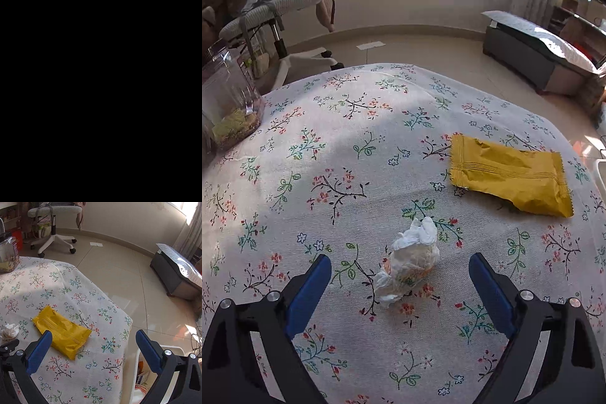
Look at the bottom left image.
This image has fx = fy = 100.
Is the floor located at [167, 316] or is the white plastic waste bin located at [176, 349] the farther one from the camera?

The floor sits farther back.

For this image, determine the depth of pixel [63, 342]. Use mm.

Roughly 181 millimetres from the viewpoint.

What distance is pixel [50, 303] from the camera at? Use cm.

Roughly 25 centimetres.

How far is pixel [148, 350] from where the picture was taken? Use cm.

8 centimetres.

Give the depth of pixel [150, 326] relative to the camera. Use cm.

Around 61 centimetres.

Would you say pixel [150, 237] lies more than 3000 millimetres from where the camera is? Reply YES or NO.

NO

